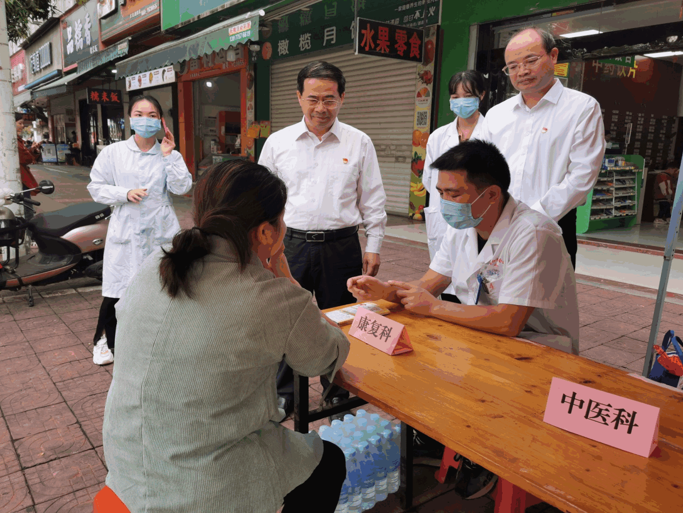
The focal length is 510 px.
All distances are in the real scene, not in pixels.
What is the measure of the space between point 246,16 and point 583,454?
23.3ft

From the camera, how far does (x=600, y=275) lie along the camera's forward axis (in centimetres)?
549

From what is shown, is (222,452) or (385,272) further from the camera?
(385,272)

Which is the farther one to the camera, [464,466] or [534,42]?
[534,42]

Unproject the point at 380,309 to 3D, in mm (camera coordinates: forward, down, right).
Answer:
(2047, 210, 153)

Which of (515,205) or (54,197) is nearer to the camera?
(515,205)

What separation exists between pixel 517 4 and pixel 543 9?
411 mm

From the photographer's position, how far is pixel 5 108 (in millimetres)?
5501

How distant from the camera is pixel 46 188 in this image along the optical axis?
486cm

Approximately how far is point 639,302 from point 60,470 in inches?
183

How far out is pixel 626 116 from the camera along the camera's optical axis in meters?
9.29

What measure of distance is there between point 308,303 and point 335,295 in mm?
1508

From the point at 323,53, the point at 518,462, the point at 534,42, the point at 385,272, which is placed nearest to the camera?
the point at 518,462

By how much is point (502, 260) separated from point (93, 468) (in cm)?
202

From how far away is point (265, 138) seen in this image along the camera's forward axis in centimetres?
1207

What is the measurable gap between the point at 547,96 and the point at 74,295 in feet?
14.6

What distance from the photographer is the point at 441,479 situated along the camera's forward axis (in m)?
2.25

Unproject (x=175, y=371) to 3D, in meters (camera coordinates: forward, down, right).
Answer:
(1.14, 0.26, -0.37)

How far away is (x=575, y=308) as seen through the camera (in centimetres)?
200

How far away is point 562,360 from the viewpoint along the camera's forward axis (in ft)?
5.32

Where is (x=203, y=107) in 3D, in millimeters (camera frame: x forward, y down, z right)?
(14389, -4202, -3891)

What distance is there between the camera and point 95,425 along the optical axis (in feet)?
8.74

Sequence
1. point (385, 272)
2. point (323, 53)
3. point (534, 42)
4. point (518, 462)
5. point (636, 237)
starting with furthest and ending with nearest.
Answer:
point (323, 53)
point (636, 237)
point (385, 272)
point (534, 42)
point (518, 462)
